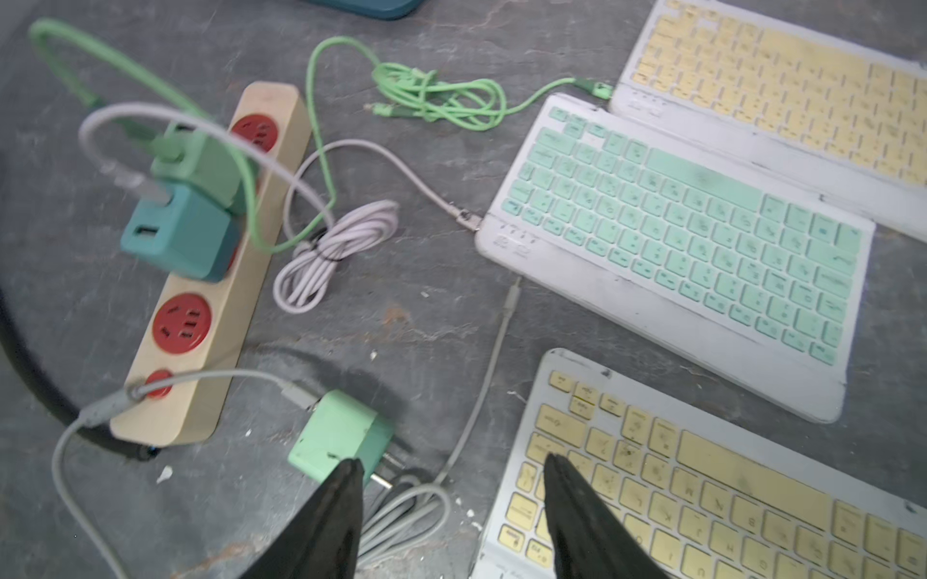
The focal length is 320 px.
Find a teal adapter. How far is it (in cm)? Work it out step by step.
Position in the image: (345, 431)
Edges: (307, 423), (377, 464)
Span in pixels = √((377 - 307)² + (464 - 423)²) = 81 px
Real span ≈ 4.6 cm
Distance from the camera = focal length × real span / span in pixels = 320 × 4.6 / 81 = 18.2 cm
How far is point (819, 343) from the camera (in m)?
0.20
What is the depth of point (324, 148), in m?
0.27
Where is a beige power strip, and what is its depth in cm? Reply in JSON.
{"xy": [178, 417], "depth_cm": 19.3}
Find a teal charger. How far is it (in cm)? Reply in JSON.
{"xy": [185, 236], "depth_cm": 17.7}
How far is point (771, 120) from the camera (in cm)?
25.1
